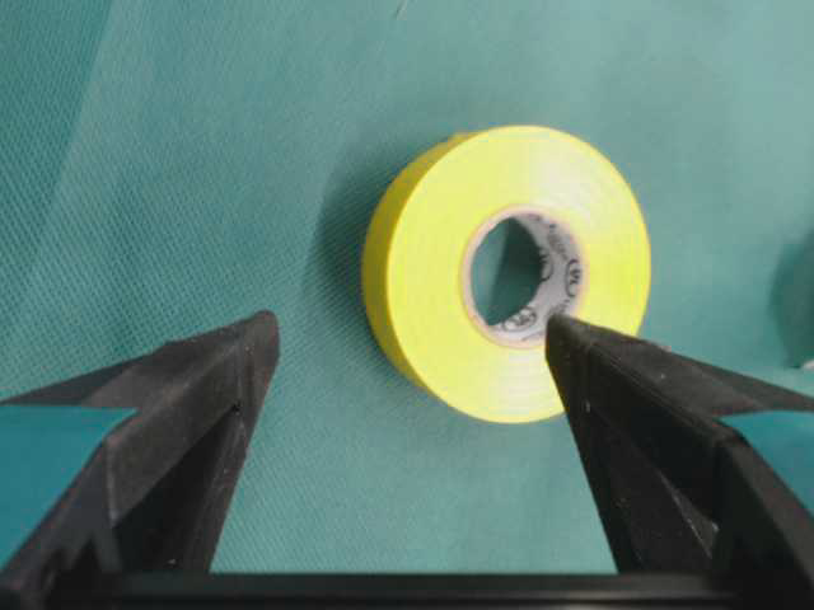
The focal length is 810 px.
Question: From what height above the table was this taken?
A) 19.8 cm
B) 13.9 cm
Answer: A) 19.8 cm

